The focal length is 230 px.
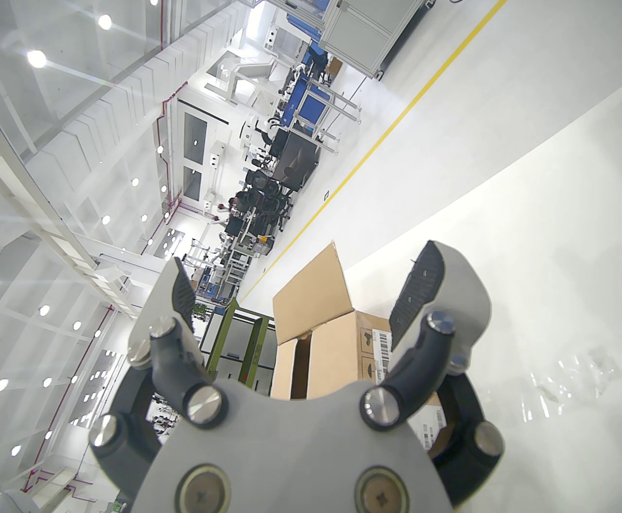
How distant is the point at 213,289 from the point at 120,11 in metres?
5.071

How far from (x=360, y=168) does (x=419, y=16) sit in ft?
6.288

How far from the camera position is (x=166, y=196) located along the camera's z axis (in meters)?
5.700

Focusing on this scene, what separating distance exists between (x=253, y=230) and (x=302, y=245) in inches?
54.93

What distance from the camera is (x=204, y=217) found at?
572.3cm

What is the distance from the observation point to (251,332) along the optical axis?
209.9 centimetres

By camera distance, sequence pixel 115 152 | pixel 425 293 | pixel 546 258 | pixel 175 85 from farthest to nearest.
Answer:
pixel 175 85 > pixel 115 152 > pixel 546 258 > pixel 425 293

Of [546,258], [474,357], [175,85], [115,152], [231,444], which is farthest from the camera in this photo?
[175,85]

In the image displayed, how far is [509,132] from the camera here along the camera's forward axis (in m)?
1.019

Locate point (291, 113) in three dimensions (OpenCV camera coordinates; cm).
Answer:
(-13.9, -175.4, 304.4)

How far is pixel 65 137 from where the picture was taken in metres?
2.664

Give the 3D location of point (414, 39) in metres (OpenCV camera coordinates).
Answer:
(1.254, -2.282, 2.381)

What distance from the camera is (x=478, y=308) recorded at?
2.86 inches

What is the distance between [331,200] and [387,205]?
1206mm

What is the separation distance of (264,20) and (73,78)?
4263mm

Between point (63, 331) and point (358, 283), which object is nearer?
point (358, 283)

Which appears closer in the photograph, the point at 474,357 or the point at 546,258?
the point at 546,258

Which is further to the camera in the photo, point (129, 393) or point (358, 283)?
point (358, 283)

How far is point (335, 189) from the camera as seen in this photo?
289.9 cm

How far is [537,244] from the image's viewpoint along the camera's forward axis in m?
0.283

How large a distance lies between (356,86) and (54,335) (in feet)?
22.996

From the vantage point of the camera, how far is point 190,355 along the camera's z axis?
7.0 cm

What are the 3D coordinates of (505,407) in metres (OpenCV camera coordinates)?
(0.251, 0.199, 0.255)
